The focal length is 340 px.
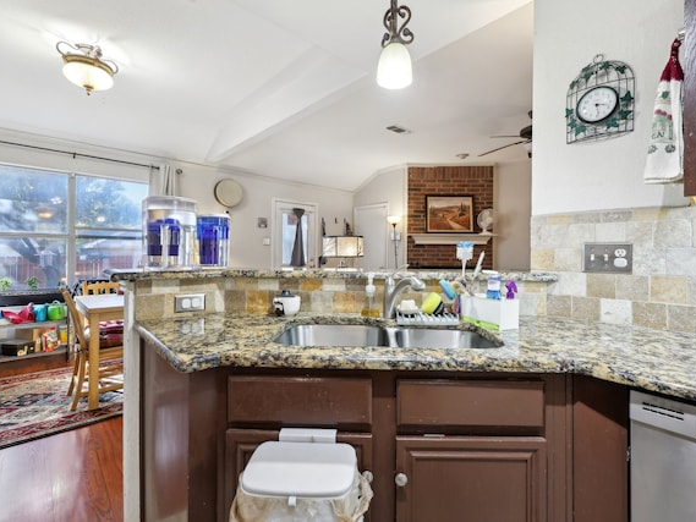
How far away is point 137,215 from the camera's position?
14.1 feet

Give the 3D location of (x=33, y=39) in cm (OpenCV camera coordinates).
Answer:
(-225, -159, 251)

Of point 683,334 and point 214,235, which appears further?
point 214,235

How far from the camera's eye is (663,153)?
1050 millimetres

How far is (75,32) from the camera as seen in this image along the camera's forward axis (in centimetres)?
243

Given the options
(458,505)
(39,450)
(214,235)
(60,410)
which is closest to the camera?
(458,505)

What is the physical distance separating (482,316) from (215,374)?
0.91 m

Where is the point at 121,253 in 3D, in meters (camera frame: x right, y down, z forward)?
(-2.75, -0.09, 4.22)

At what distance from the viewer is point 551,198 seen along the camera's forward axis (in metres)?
1.45

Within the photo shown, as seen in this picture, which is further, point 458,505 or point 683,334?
point 683,334

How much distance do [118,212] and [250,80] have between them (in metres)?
2.41

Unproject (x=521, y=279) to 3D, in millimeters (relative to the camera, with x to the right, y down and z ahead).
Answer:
(756, 79, 1432)

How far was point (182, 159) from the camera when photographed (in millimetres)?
4459

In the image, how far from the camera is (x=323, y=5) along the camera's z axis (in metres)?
1.89

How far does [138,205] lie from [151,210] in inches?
129

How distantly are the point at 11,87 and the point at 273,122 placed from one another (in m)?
2.22

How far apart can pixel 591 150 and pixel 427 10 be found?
1273 millimetres

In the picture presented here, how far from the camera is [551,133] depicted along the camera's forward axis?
57.3 inches

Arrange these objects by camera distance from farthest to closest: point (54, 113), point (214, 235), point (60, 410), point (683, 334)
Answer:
point (54, 113) → point (60, 410) → point (214, 235) → point (683, 334)

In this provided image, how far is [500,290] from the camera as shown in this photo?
1.27 m

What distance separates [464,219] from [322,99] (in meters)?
3.14

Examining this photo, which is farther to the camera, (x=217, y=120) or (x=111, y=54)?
(x=217, y=120)

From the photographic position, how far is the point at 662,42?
46.2 inches
